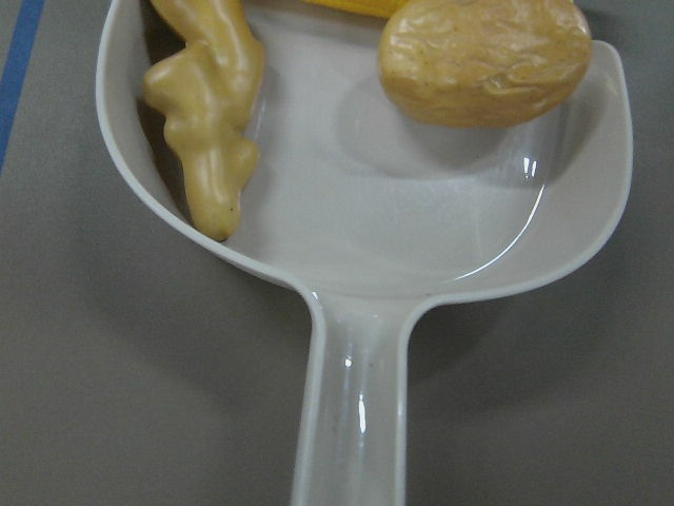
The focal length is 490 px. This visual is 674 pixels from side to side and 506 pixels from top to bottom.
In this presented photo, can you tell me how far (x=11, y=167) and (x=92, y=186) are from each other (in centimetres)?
3.7

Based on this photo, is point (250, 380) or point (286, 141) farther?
point (286, 141)

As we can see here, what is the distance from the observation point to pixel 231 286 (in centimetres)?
22.0

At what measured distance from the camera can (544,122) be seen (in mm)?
251

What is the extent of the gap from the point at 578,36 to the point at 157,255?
203 mm

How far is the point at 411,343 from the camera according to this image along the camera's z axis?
0.223 meters

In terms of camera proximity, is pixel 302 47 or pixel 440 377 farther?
pixel 302 47

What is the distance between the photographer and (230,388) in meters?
0.210

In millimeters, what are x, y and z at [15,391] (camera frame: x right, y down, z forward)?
(-132, 56, 201)

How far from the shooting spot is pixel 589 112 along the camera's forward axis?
24.5cm

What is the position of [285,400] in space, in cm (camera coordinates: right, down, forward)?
(-2.2, 6.2, 21.1)

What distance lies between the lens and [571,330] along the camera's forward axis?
23.3 cm

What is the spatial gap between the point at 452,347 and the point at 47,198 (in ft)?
0.641

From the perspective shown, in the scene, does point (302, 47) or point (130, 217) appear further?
point (302, 47)

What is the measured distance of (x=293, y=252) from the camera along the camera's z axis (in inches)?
8.70

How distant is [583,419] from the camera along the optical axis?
224 mm

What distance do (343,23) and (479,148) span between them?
9.5cm

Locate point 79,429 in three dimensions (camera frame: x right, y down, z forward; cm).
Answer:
(-10.6, 7.1, 20.0)

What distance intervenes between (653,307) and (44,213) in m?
0.291

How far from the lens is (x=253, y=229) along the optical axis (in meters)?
0.222

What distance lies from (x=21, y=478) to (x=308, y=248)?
14.8cm
